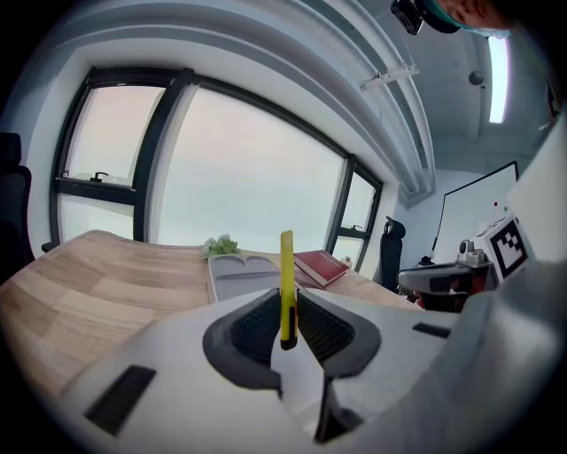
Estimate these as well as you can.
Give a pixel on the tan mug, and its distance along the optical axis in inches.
I can't find the tan mug in this picture.

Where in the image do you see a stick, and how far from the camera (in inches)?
(x=286, y=266), 4 in

